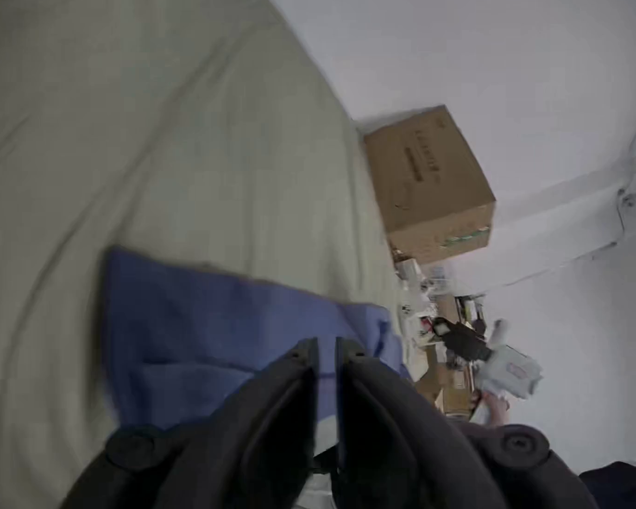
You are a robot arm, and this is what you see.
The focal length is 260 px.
camera depth of the spot at pixel <544, 350> = 90.4 inches.
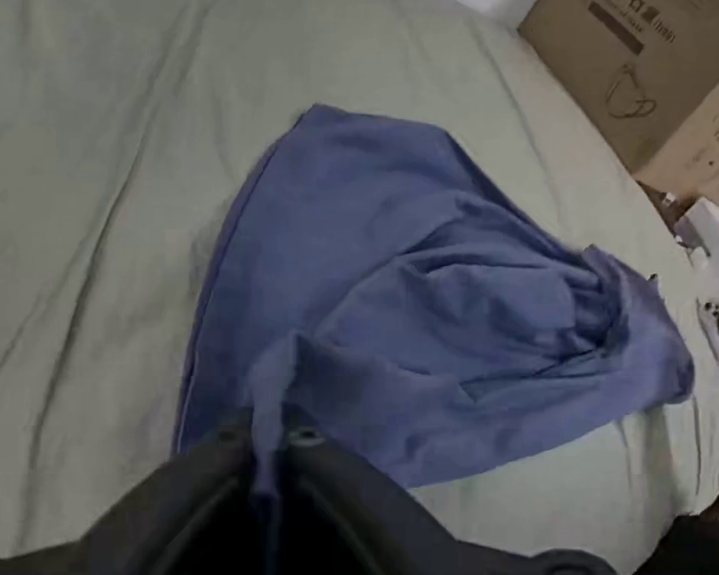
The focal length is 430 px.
camera depth of the spot at pixel <138, 221> = 10.1 inches.
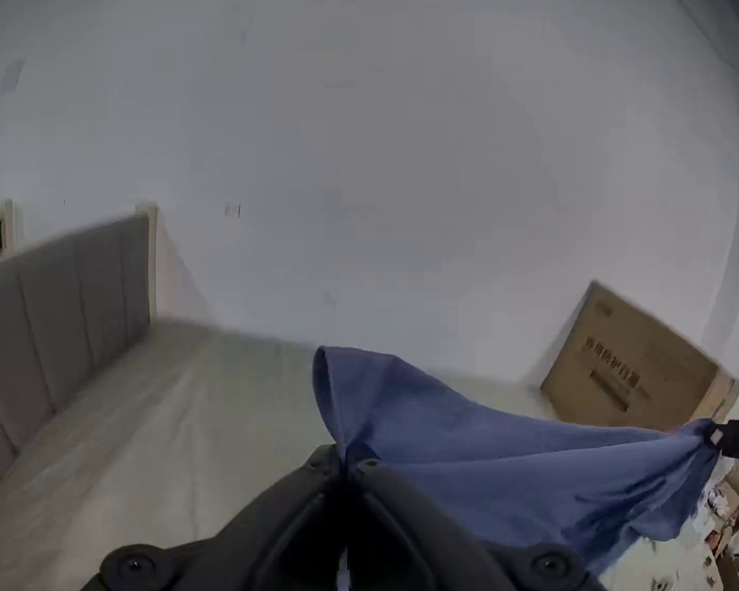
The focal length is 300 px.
camera depth of the spot at pixel <205, 447> = 17.8 inches.
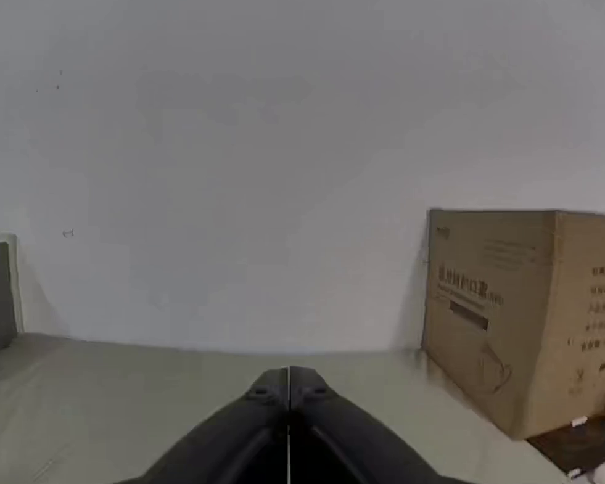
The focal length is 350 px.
camera depth of the spot at pixel <298, 288> = 44.5 inches.
